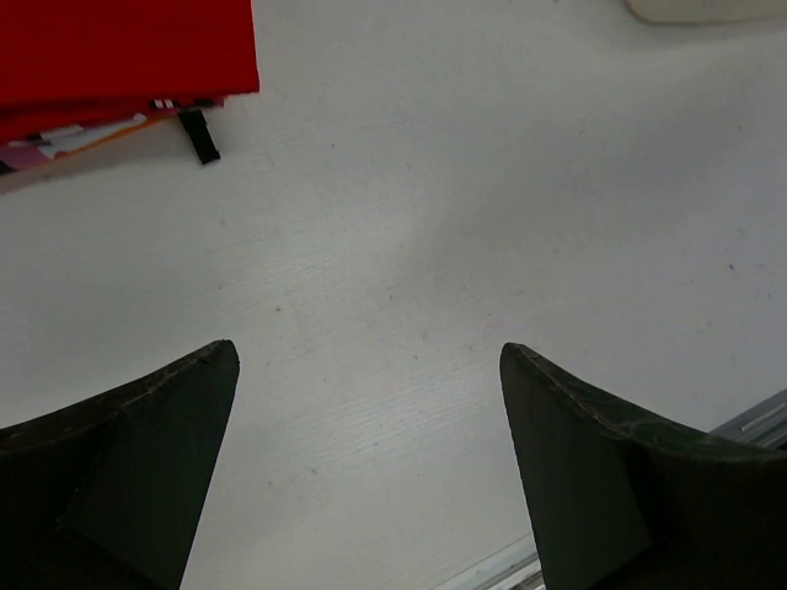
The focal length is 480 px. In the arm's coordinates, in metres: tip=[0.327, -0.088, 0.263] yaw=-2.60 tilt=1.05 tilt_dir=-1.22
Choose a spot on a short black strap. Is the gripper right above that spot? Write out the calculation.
Short black strap: at (197, 135)
Going straight down, the gripper lands at: (282, 360)
Error right in the image ≈ -0.071 m
Error up in the image ≈ 0.169 m
Image right, in the arm's axes = (cos(yaw), sin(yaw)) = (cos(-2.60), sin(-2.60)) = (-0.857, -0.516)
Image up, in the arm's axes = (-sin(yaw), cos(yaw)) = (0.516, -0.857)
Move = error right × image right + error up × image up = -0.071 × (-0.857, -0.516) + 0.169 × (0.516, -0.857) = (0.148, -0.108) m
Target = tip + move = (0.327, -0.088) + (0.148, -0.108) = (0.475, -0.196) m
Length of the move = √(0.148² + (-0.108)²) = 0.183 m
Lined up (within 0.02 m)? 0.183 ≥ 0.02, so no
